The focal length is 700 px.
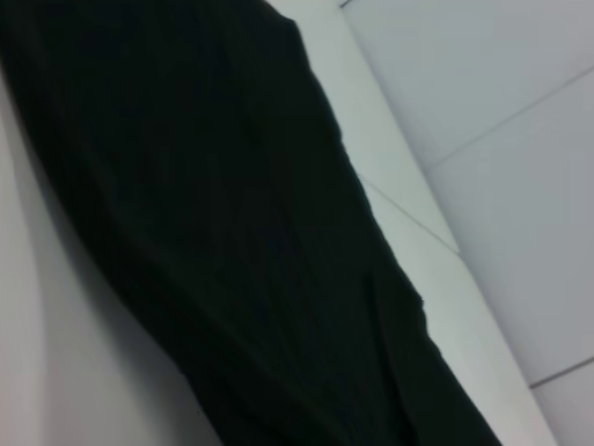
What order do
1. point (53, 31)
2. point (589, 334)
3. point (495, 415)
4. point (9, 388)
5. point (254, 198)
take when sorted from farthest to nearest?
point (589, 334) > point (495, 415) > point (254, 198) > point (53, 31) > point (9, 388)

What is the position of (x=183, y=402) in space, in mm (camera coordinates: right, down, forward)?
(-48, 76, 297)

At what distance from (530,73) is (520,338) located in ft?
1.31

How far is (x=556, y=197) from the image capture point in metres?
1.02

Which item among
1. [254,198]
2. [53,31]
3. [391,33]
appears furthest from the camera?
[391,33]

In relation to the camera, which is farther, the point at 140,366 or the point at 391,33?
the point at 391,33

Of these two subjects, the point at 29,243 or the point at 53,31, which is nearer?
the point at 29,243

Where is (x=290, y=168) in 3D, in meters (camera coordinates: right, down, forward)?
(-0.006, -0.044, 0.565)

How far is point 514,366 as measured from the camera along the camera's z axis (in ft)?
3.18

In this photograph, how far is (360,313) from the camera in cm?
52.9

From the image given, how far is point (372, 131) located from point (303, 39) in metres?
0.16

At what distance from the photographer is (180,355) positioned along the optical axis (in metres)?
0.31

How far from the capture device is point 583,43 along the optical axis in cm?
106.0

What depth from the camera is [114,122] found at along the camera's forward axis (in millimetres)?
357

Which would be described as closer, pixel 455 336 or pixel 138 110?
pixel 138 110

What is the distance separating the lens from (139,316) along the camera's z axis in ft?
1.01

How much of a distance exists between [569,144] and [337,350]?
0.71m

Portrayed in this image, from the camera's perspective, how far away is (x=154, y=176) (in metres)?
0.36

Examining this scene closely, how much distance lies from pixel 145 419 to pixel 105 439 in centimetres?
2.5

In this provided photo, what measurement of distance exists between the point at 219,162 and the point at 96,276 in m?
0.17

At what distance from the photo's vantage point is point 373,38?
4.155 feet

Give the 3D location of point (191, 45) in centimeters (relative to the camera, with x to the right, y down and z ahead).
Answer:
(-7.8, -13.2, 52.1)

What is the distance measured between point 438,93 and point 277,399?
92.3 cm
